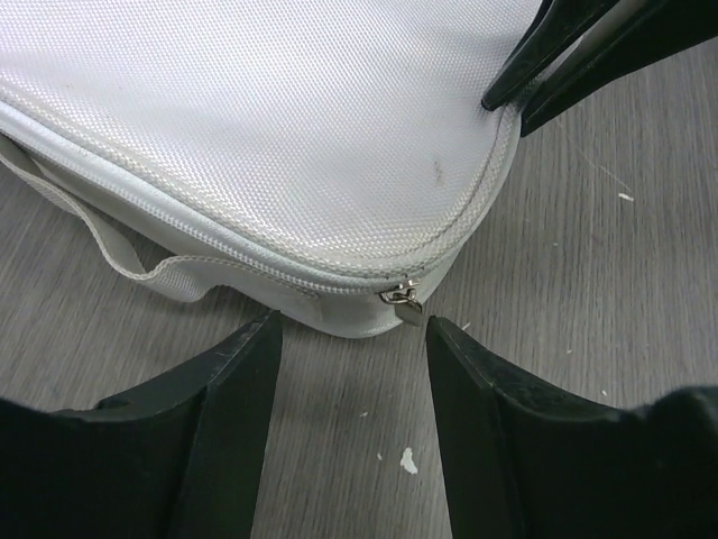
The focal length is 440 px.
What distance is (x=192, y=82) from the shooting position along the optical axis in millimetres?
144

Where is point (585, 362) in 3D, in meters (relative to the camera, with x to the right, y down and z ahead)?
(0.107, 0.043, 0.207)

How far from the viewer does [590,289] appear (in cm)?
22.1

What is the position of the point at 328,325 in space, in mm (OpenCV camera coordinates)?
(-13, 23, 187)

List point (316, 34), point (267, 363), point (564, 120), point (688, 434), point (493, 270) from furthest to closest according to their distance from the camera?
point (564, 120), point (493, 270), point (316, 34), point (267, 363), point (688, 434)

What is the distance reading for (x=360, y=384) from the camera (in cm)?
19.9

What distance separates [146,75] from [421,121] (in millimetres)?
92

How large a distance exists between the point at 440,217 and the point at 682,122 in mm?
232

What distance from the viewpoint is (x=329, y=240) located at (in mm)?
121

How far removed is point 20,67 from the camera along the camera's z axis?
0.142 meters

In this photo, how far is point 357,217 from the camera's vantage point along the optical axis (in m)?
0.125

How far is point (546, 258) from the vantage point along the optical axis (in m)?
0.226

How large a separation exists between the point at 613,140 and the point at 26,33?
284mm

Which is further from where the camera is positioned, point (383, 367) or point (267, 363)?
point (383, 367)

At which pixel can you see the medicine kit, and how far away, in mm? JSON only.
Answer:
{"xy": [281, 135], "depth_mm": 138}

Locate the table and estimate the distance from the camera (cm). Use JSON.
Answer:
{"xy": [583, 337], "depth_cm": 21.1}

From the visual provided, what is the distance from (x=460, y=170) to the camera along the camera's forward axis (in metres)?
0.134

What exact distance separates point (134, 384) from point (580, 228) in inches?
9.23

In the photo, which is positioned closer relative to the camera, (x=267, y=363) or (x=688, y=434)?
(x=688, y=434)
